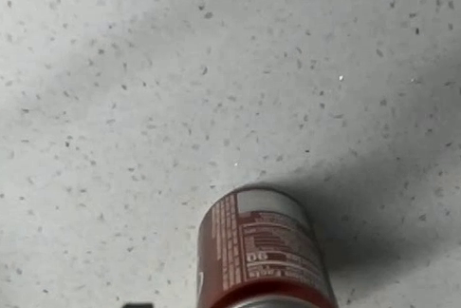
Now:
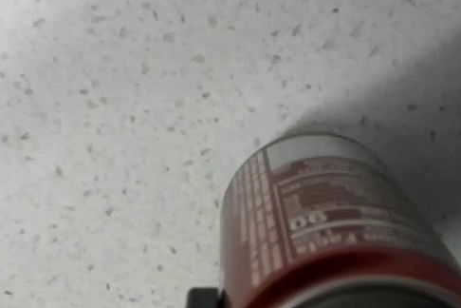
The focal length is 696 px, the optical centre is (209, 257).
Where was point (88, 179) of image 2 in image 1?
[121, 225]
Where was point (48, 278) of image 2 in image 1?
[77, 285]
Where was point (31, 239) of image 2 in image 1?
[71, 257]
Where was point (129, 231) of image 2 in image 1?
[141, 264]
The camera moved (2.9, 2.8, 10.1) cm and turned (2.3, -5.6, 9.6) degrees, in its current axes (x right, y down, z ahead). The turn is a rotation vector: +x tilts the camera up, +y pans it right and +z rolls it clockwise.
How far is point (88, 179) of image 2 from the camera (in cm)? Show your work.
Match in image 1: (121, 225)
Lens distortion: small
Corrected for the turn = (121, 225) rotated by (-2.3, 5.6, -9.6) degrees = (187, 262)
Parallax in x = 187 − 88 = 99 px
Pixels from centre = 187 − 209 = -22 px
Depth = (focal length × move right − pixels from centre × move ahead) ÷ parallax = (696 × 2.9 − (-22) × 10.1) ÷ 99 = (2018.4 − (-222.2)) ÷ 99 = 2240.6 ÷ 99 = 22.6 cm
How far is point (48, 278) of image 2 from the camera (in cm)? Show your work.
Match in image 1: (77, 285)
Lens distortion: small
Corrected for the turn = (77, 285) rotated by (-2.3, 5.6, -9.6) degrees = (155, 328)
Parallax in x = 155 − 48 = 107 px
Pixels from centre = 155 − 209 = -54 px
Depth = (focal length × move right − pixels from centre × move ahead) ÷ parallax = (696 × 2.9 − (-54) × 10.1) ÷ 107 = (2018.4 − (-545.4)) ÷ 107 = 2563.8 ÷ 107 = 24.0 cm
